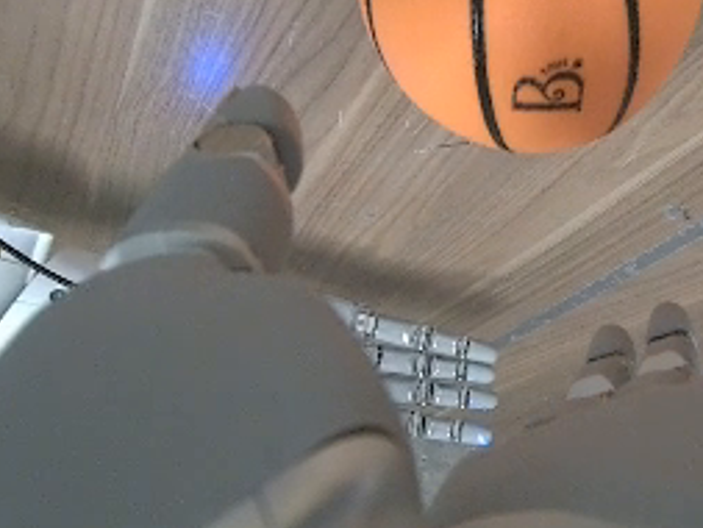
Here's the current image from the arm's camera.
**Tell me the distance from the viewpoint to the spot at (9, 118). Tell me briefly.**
Roughly 44.4 centimeters from the viewpoint.

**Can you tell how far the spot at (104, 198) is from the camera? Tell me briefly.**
I'd say 51.0 centimeters.

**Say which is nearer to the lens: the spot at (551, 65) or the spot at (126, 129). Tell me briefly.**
The spot at (551, 65) is nearer the lens.

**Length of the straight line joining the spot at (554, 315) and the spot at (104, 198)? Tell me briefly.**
It comes to 36.7 centimeters.

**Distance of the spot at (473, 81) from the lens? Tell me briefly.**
Estimated at 17.6 centimeters.

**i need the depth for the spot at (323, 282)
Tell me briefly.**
Around 57.2 centimeters.

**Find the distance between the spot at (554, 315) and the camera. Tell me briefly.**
55.5 centimeters or so.

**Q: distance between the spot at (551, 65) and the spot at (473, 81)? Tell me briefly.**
It comes to 2.3 centimeters.

